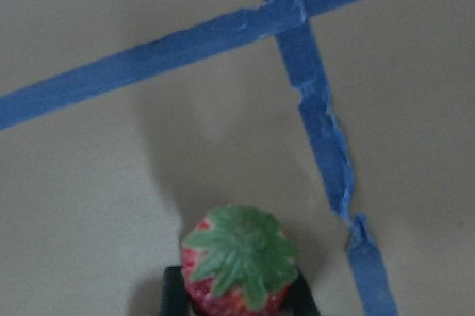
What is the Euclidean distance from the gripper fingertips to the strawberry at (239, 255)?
Approximately 1.6 in.
